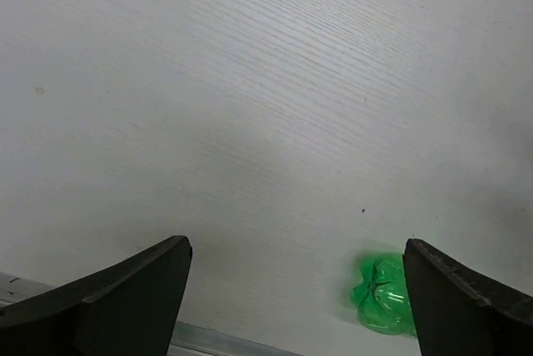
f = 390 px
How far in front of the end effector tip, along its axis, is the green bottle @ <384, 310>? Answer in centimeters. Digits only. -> 3.3
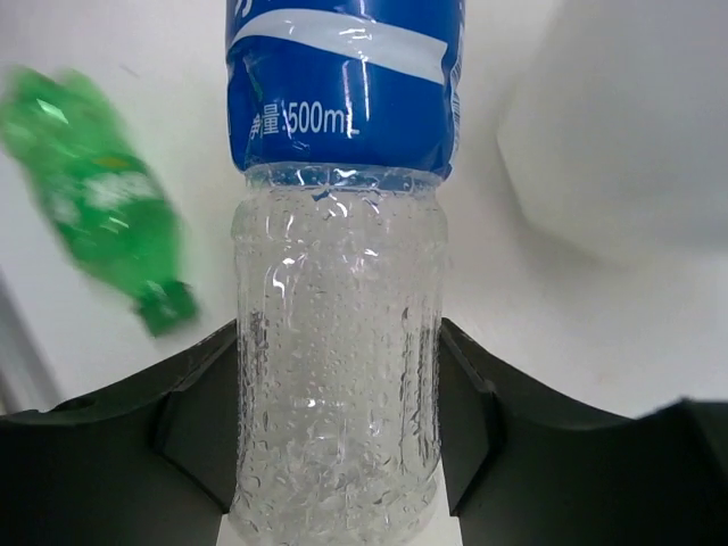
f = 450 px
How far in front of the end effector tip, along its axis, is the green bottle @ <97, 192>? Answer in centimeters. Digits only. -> 10.6
